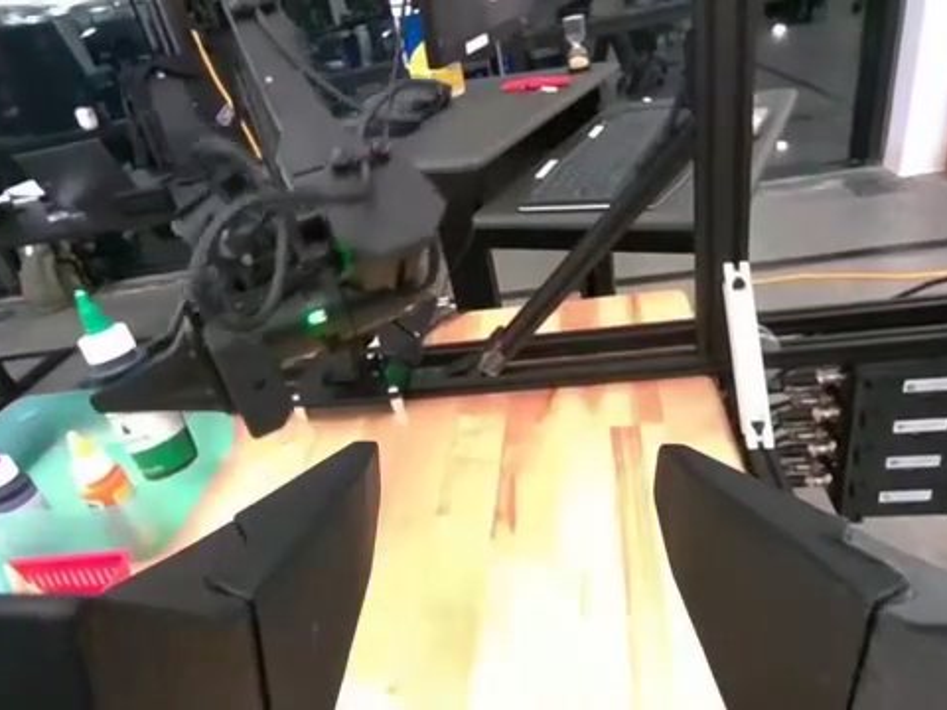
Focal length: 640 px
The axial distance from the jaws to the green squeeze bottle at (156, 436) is 12 in.
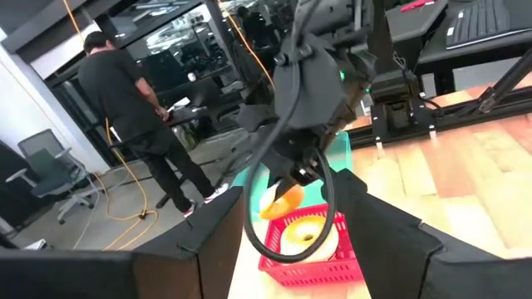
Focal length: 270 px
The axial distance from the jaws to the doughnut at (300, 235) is 9 in.
